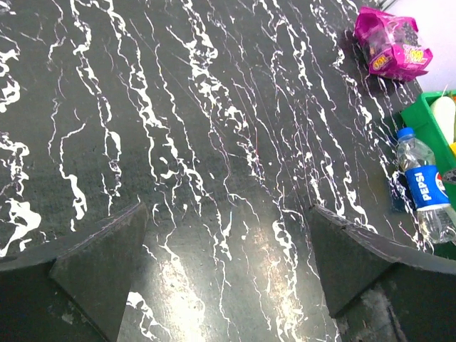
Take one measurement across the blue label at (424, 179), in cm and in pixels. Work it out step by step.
Physical span ≈ 7.4 cm
Endpoints: (420, 166), (433, 204)
Apparent span = √((433 − 420)² + (204 − 166)²) = 40 px
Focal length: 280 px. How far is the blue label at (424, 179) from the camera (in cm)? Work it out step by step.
Distance from the camera = focal length × physical span / apparent span = 280 × 7.4 / 40 = 51.8 cm
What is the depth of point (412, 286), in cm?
6.5
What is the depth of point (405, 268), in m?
0.068
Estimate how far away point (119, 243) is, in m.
0.113
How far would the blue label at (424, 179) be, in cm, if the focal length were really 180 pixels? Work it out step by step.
Distance from the camera = focal length × physical span / apparent span = 180 × 7.4 / 40 = 33.3 cm
